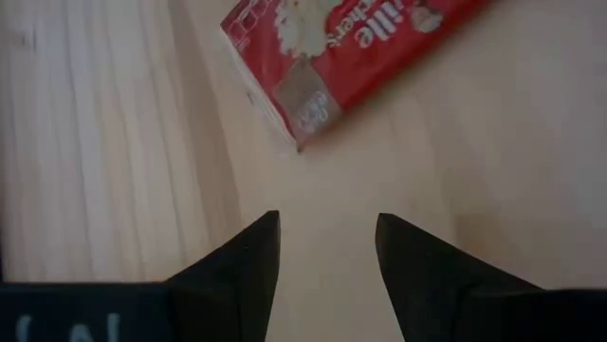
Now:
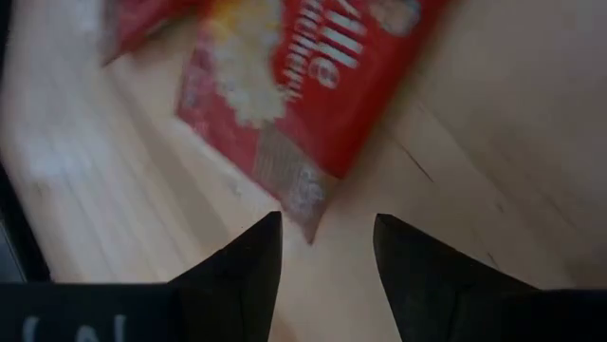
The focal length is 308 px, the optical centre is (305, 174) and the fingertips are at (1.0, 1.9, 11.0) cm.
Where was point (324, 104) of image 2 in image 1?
[359, 56]
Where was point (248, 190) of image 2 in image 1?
[260, 101]
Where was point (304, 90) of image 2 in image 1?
[344, 43]
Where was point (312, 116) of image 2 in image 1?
[343, 62]
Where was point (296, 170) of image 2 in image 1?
[312, 96]
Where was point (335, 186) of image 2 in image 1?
[339, 117]
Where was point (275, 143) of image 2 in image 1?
[303, 73]
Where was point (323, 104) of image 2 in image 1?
[359, 55]
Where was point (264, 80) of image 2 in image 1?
[317, 26]
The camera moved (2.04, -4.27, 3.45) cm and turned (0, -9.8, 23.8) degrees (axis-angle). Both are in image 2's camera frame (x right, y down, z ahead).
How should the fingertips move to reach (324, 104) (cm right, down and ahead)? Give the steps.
Same point in image 1: (359, 56)
Lens distortion: small
With the camera's turn undone = (359, 56) rotated by (0, 9.8, -23.8) degrees = (359, 29)
Disparity in y = 29 - 104 = -75 px
Pixels from centre = 29 - 174 = -145 px
Depth = (focal length * move down - pixels from centre * move ahead) / disparity = (308 * (-4.27) - (-145) * 3.45) / (-75) = (-1315.16 - (-500.25)) / (-75) = -814.91 / (-75) = 10.9 cm
Right of the camera = (x - centre x) * depth / focal length = (324 - 305) * 10.9 / 308 = 0.7 cm
Down from the camera = (y - centre y) * depth / focal length = (104 - 174) * 10.9 / 308 = -2.5 cm
Offset = (right, down, depth) - fingertips = (0.7, -2.5, 10.9) - (1.0, 1.9, 11.0) = (-0.3, -4.4, -0.1) cm
Would closing now pinch that exact spot? no
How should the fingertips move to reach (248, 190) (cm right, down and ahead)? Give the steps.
Same point in image 1: (260, 101)
Lens distortion: small
With the camera's turn undone = (260, 101) rotated by (0, 9.8, -23.8) degrees = (286, 116)
Disparity in y = 116 - 190 = -74 px
Pixels from centre = 116 - 174 = -58 px
Depth = (focal length * move down - pixels from centre * move ahead) / disparity = (308 * (-4.27) - (-58) * 3.45) / (-74) = (-1315.16 - (-200.1)) / (-74) = -1115.06 / (-74) = 15.1 cm
Right of the camera = (x - centre x) * depth / focal length = (248 - 305) * 15.1 / 308 = -2.8 cm
Down from the camera = (y - centre y) * depth / focal length = (190 - 174) * 15.1 / 308 = 0.8 cm
Offset = (right, down, depth) - fingertips = (-2.8, 0.8, 15.1) - (1.0, 1.9, 11.0) = (-3.8, -1.1, 4.1) cm
Would closing now pinch that exact spot? no
